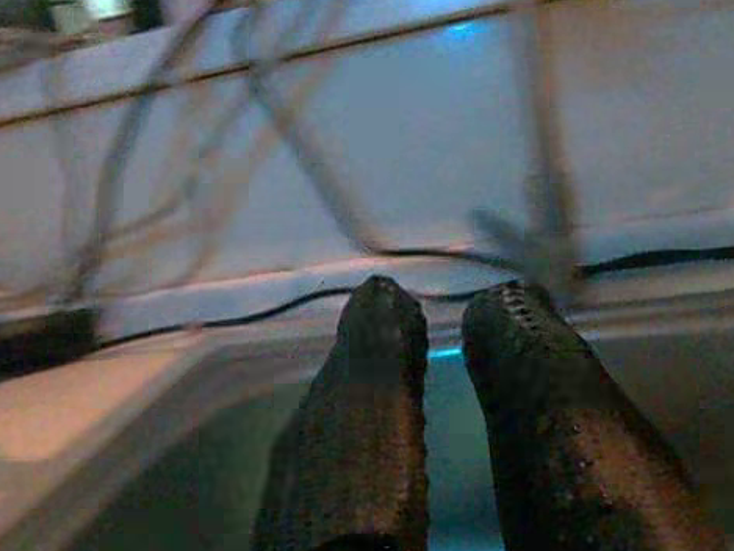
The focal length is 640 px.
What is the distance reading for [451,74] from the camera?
1.394 feet

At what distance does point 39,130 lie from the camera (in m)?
0.51

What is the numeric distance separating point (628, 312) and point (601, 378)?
34.5cm

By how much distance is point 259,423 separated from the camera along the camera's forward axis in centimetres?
40.7

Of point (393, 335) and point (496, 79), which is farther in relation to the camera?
point (496, 79)

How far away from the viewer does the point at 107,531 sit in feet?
1.04

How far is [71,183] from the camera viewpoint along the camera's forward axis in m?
0.52

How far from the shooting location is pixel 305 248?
19.78 inches

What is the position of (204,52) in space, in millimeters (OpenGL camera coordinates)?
(-115, 158, -450)

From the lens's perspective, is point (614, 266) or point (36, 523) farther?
point (614, 266)

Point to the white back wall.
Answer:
(681,126)

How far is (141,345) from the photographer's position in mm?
532

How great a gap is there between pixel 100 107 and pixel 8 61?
7.0 cm

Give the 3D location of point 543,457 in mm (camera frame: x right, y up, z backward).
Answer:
(18, -19, -64)

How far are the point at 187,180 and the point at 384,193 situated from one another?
0.16 meters

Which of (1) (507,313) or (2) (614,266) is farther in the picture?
(2) (614,266)

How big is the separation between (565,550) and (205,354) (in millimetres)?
445

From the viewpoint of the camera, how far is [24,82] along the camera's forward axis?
1.622ft
